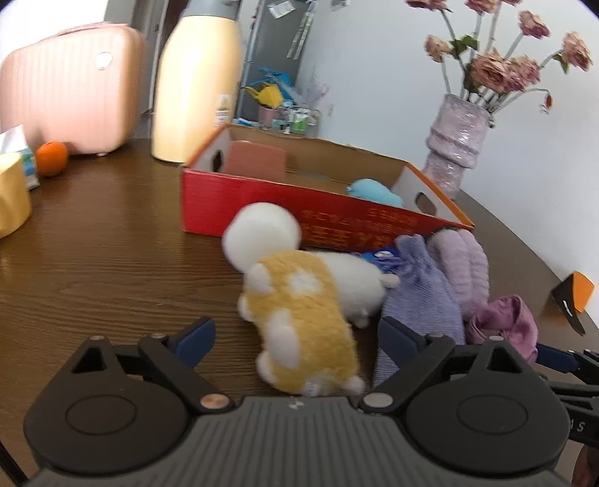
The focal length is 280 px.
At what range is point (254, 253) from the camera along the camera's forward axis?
0.725ft

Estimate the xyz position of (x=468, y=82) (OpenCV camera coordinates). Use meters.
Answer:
(0.355, -0.351, 0.428)

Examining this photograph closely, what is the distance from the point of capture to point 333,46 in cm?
172.9

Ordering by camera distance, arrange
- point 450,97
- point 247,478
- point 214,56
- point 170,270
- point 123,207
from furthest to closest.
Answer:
point 450,97
point 214,56
point 123,207
point 170,270
point 247,478

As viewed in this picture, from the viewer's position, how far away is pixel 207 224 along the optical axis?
265 millimetres

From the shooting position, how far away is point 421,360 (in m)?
0.077

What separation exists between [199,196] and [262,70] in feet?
8.972

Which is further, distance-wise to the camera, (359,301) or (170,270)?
(170,270)

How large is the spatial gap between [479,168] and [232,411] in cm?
89.2

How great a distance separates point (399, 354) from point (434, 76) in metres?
1.138

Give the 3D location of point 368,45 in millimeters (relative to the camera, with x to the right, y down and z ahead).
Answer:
(405, -1191, 1273)

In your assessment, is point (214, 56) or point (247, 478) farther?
point (214, 56)

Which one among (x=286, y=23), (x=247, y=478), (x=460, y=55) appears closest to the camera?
(x=247, y=478)

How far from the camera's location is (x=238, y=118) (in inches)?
107.86

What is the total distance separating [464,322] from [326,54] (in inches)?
90.45

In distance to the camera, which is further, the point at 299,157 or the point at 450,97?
the point at 450,97

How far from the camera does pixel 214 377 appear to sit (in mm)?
159

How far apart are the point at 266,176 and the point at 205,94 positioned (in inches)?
7.64

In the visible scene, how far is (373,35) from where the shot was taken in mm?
1210

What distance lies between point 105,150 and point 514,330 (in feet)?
1.979

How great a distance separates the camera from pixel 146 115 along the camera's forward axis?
357.4 cm

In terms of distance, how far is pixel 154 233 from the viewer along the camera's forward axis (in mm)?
260

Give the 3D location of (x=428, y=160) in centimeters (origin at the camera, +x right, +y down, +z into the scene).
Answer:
(31.2, -21.3, 59.6)
